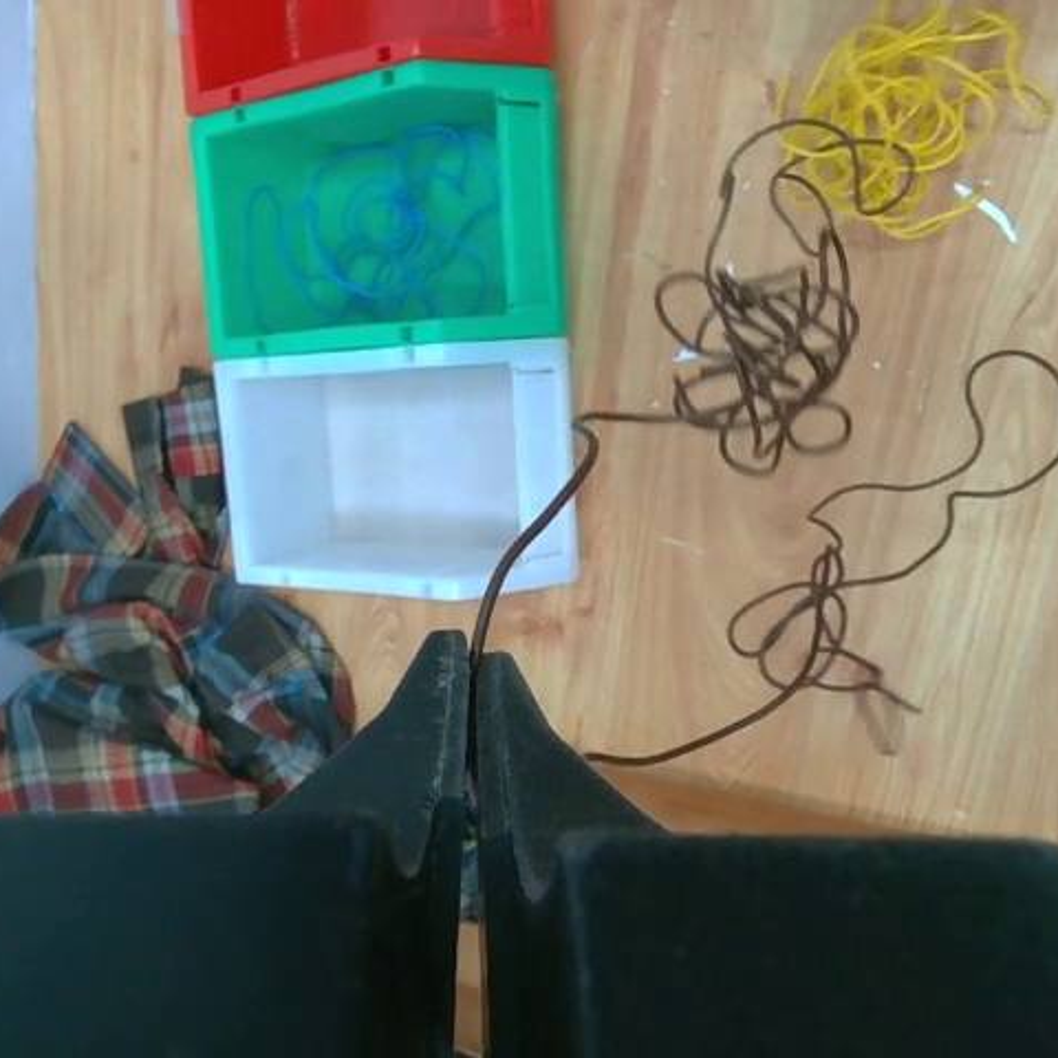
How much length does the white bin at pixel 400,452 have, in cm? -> around 18.5 cm
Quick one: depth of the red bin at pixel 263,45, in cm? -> The depth is 51.0 cm.
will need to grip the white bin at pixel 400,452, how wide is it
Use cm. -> It's about 11.9 cm across.
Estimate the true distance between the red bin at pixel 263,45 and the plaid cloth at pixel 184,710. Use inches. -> Close to 15.9 in.
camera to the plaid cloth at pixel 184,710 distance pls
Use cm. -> 62.5 cm from the camera.
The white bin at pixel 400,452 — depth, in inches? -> The depth is 21.5 in.
